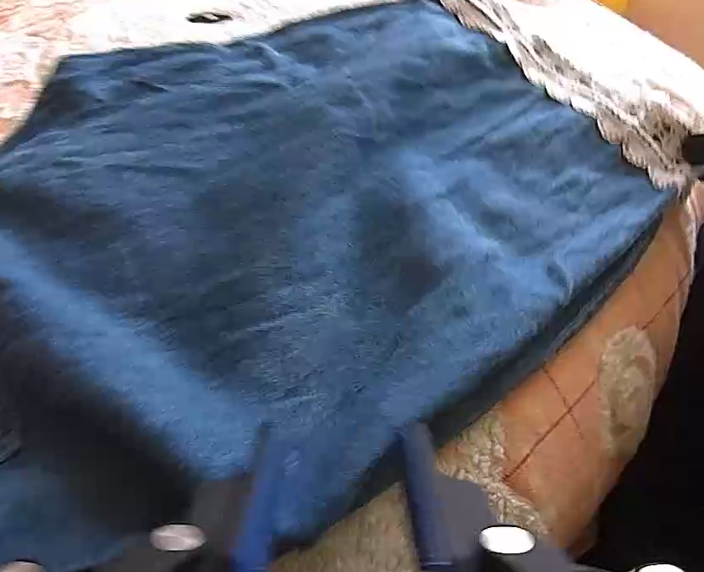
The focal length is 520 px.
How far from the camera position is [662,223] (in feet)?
0.781

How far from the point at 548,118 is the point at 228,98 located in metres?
0.158

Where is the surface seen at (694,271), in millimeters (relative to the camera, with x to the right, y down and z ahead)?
(195, -11, 251)

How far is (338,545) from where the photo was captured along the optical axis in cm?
13.2

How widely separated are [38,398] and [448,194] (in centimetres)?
15.9

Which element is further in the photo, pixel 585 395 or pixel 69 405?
pixel 585 395

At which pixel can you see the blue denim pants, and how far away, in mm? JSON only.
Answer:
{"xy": [205, 250], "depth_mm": 165}

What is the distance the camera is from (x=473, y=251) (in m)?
0.182

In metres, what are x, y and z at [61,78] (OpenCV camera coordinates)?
(-0.133, -0.099, 0.201)

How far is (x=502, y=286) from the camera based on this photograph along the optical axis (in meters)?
0.177

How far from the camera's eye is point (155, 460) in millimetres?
115

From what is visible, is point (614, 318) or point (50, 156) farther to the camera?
point (614, 318)

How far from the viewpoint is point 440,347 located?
0.521ft

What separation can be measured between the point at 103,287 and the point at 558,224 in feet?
0.567

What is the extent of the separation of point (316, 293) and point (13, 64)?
0.847ft

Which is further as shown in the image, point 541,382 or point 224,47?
point 224,47

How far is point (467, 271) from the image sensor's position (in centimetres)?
17.7

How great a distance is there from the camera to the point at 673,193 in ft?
0.755
